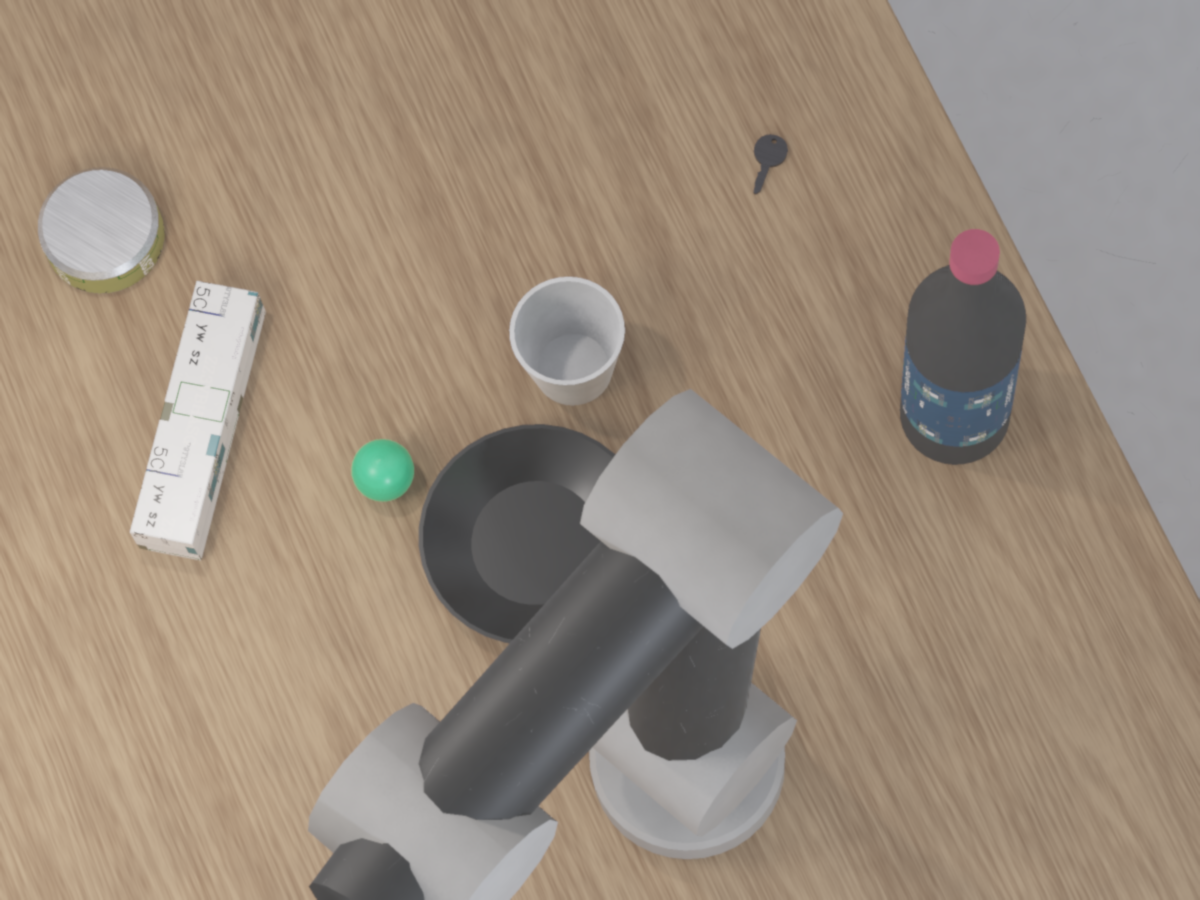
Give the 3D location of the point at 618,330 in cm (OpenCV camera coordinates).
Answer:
(1.3, -8.1, 248.1)

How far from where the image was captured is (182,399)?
251.2 centimetres

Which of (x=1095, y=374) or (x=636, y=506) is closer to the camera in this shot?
(x=636, y=506)

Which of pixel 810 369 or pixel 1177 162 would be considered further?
pixel 1177 162

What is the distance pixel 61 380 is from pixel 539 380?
34.7cm

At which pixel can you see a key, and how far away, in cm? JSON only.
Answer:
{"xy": [768, 157], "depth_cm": 258.6}

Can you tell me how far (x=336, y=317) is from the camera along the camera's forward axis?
2.57 meters

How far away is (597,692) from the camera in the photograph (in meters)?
2.04

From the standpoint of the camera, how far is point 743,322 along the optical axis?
2.55m

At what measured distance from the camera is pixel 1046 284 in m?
3.19

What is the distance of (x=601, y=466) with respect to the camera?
2.50 metres

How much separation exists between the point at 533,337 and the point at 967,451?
1.008ft

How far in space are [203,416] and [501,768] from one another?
53.2 centimetres

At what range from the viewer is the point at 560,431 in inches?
98.71

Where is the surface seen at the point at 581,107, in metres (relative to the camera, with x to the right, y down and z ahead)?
(-0.013, -0.244, 2.609)

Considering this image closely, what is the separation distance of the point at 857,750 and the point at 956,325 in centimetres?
31.9

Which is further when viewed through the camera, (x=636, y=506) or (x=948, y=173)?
(x=948, y=173)

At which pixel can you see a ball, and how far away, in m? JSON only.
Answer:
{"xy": [382, 470], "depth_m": 2.486}

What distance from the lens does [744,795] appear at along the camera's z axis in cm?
237.3
